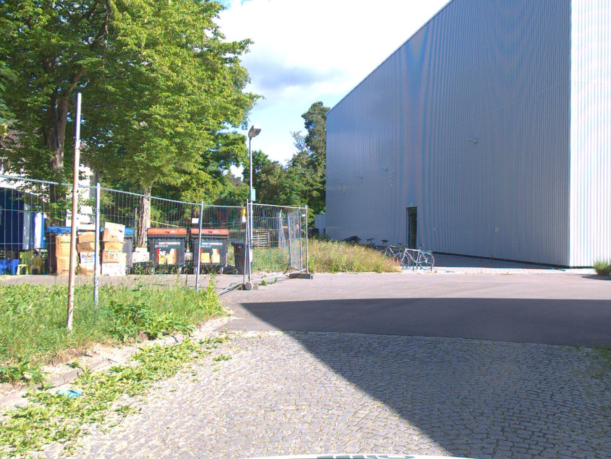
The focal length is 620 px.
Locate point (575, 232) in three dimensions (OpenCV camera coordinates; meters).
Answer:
(10.83, 0.10, 24.27)

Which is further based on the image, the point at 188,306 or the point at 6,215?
the point at 6,215

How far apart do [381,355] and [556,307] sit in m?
6.40

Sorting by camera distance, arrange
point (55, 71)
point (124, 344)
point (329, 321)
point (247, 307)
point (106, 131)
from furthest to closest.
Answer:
point (106, 131) > point (55, 71) > point (247, 307) > point (329, 321) > point (124, 344)

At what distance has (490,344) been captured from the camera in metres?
8.03

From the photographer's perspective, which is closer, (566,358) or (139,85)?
(566,358)

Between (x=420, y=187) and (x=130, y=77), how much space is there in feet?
82.0

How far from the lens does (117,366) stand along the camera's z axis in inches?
272

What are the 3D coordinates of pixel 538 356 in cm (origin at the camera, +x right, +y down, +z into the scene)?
(280, 146, 731)

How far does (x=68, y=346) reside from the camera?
22.8ft

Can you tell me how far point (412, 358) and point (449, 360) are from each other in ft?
1.39

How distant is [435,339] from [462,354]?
926 millimetres

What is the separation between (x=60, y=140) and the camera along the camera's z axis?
20288 millimetres

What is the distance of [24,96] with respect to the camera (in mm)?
17572

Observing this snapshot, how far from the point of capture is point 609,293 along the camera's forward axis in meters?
15.4

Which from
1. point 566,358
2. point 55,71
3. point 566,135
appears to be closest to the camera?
point 566,358

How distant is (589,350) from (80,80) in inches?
690

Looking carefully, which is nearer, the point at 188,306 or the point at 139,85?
the point at 188,306

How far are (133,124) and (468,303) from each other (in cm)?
1595

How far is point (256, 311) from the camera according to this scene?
11382mm

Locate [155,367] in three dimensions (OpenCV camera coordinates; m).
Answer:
(-1.61, 1.41, 6.72)

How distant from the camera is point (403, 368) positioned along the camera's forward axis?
6.73 meters

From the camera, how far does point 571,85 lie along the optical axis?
79.4 ft
